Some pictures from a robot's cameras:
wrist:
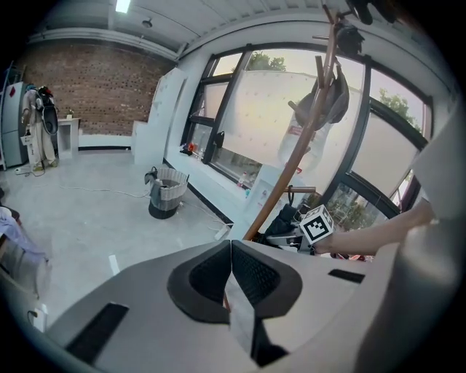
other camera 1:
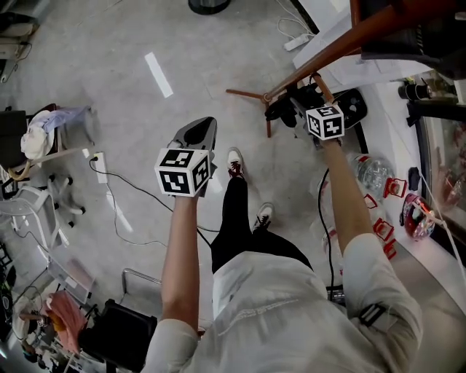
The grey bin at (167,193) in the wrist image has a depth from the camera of 84 centimeters.
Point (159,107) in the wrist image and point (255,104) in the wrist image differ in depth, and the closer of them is point (255,104) in the wrist image.
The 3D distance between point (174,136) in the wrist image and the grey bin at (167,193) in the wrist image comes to 173 centimeters.
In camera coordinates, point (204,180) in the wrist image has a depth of 144 centimeters.
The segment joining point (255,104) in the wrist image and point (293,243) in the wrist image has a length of 158 centimeters.
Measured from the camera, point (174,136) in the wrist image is 202 centimeters away.
